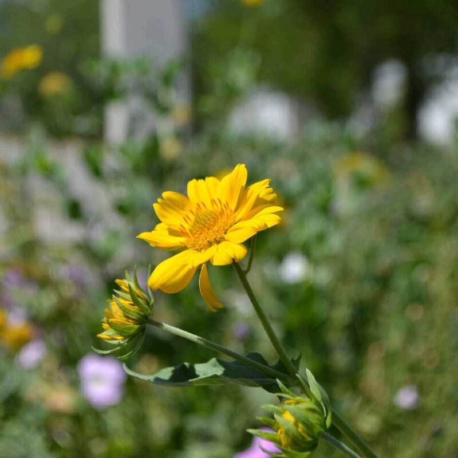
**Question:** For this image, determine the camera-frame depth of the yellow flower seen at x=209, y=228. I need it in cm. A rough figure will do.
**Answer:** Approximately 31 centimetres

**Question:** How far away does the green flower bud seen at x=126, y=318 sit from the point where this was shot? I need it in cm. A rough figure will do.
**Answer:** Approximately 30 centimetres

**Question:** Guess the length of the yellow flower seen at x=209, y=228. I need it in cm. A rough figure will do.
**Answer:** Approximately 5 centimetres

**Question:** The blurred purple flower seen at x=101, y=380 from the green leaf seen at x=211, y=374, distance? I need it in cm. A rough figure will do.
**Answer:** Approximately 29 centimetres

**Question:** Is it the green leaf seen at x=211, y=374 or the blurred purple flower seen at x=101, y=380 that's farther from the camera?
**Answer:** The blurred purple flower

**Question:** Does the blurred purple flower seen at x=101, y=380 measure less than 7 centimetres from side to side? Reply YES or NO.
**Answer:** YES

